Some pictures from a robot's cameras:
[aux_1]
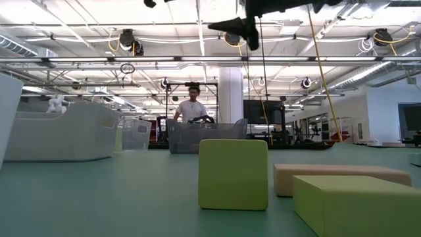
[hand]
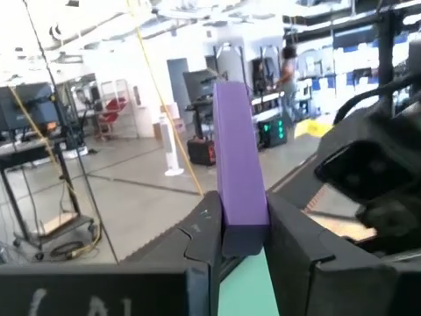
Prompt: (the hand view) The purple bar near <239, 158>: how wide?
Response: 0.015 meters

